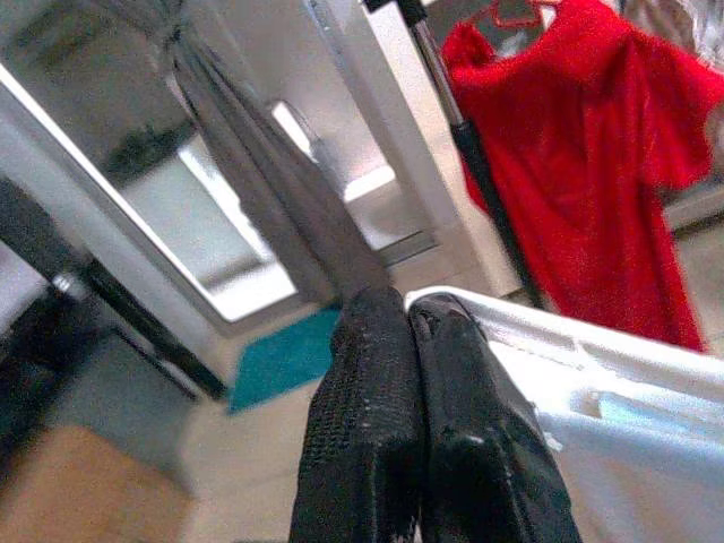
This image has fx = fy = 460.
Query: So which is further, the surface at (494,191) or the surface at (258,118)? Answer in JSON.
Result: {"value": "surface at (258,118)"}
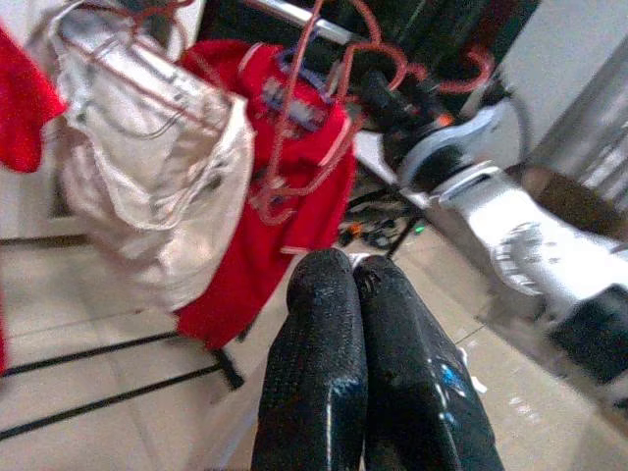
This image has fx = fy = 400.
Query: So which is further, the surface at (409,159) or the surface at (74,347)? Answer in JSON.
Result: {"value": "surface at (74,347)"}
